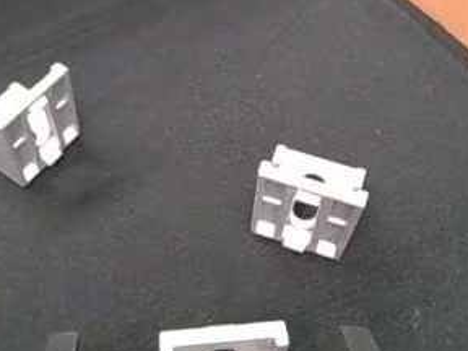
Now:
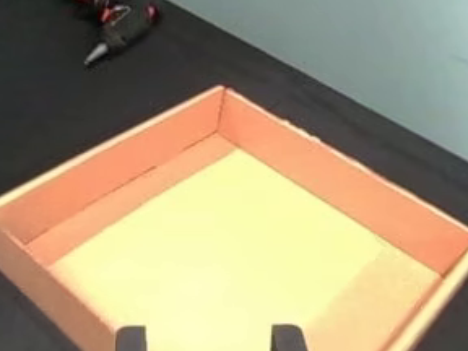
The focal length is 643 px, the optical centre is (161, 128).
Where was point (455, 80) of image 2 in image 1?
out of view
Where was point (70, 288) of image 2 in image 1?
out of view
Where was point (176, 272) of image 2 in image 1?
out of view
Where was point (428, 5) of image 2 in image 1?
out of view
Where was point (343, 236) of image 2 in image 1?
out of view
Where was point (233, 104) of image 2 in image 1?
out of view
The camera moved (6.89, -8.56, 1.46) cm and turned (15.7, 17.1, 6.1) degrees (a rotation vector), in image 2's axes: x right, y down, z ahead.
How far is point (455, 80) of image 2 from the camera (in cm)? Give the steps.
Match in image 1: out of view, so can't triangulate
Depth by eye ≈ 75.9 cm
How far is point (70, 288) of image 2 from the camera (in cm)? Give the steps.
Match in image 1: out of view, so can't triangulate
Depth by eye ≈ 30.2 cm
